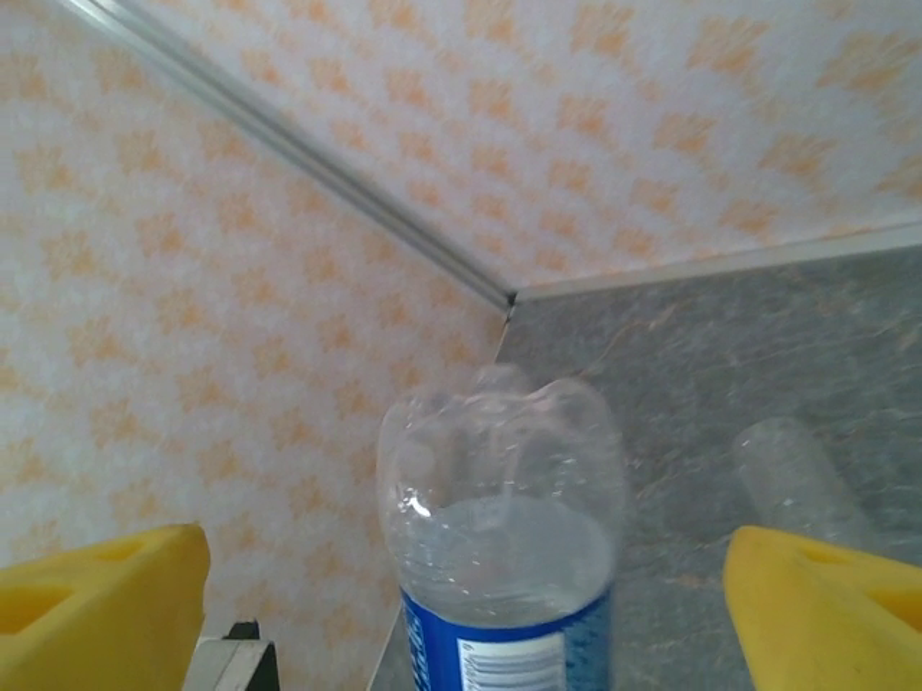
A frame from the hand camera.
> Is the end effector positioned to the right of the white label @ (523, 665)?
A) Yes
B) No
B
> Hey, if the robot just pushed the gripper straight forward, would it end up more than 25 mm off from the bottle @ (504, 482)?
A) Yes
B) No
B
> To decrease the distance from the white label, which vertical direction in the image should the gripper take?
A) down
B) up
A
